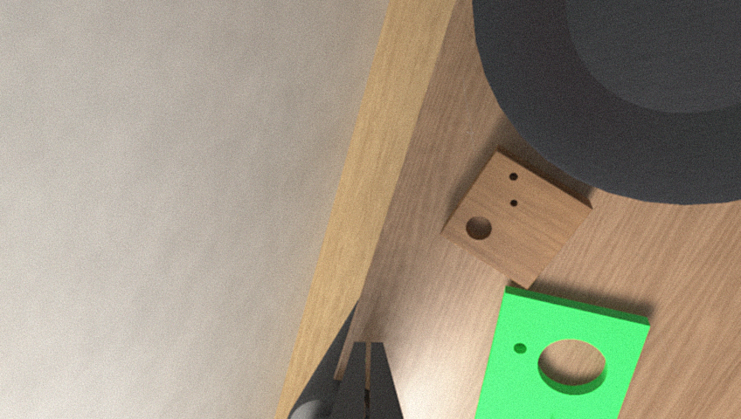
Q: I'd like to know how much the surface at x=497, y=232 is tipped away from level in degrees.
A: 0°
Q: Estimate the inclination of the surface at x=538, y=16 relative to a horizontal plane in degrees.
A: 19°
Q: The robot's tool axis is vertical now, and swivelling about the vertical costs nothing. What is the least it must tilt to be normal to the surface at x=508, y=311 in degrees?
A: 0°
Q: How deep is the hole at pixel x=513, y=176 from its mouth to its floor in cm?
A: 1 centimeter
